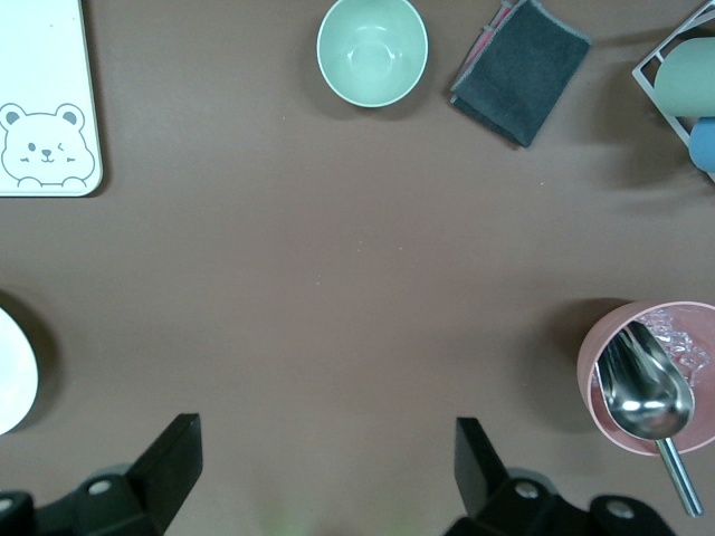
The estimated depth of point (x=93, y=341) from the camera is 58.9 cm.
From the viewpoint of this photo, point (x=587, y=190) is 54.6 cm away.
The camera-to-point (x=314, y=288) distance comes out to 57.3 cm.
